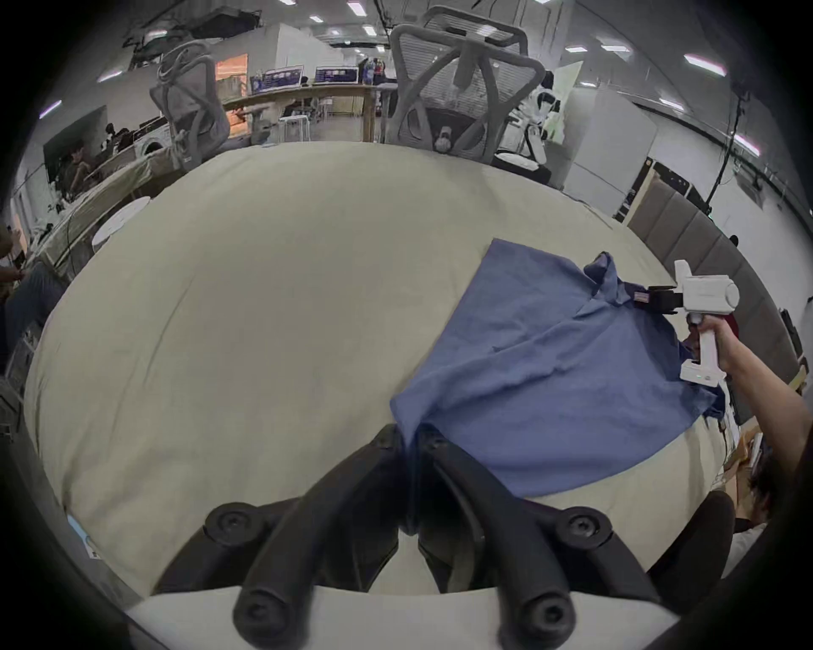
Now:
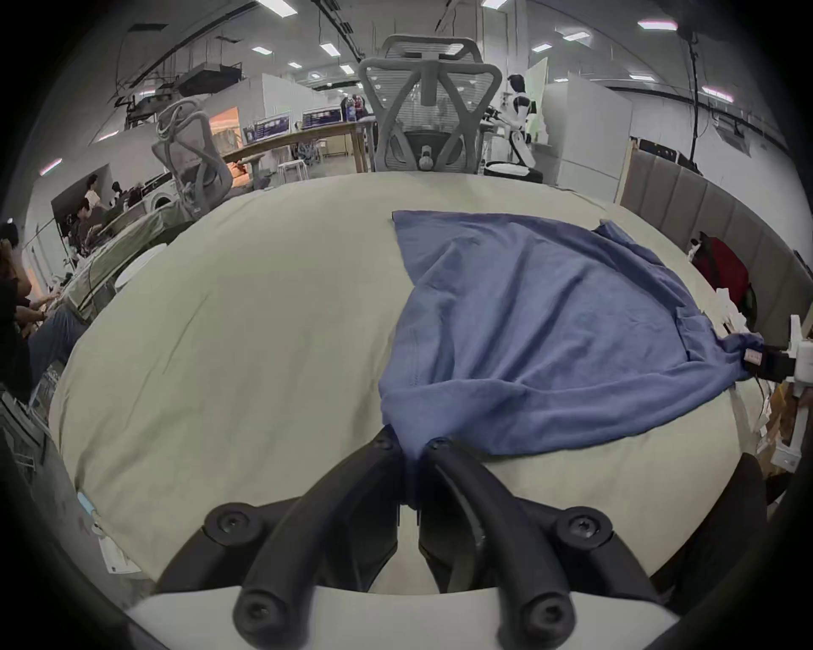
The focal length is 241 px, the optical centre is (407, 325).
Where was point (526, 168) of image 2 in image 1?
[536, 163]
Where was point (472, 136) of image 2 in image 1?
[496, 126]
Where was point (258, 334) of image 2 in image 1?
[256, 357]
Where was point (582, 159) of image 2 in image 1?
[594, 167]
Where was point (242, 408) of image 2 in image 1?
[248, 456]
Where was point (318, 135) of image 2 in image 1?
[328, 93]
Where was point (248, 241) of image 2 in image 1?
[240, 213]
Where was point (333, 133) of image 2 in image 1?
[345, 93]
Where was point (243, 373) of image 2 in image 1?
[243, 411]
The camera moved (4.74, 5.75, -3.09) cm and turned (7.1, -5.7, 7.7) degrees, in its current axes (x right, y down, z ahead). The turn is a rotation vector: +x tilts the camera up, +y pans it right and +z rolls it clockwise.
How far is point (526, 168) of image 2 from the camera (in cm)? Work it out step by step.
Same point in image 1: (536, 163)
Lens distortion: too large to triangulate
Estimated depth ≈ 225.5 cm
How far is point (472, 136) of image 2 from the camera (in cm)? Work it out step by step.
Same point in image 1: (496, 126)
Lens distortion: too large to triangulate
Estimated depth ≈ 79.7 cm
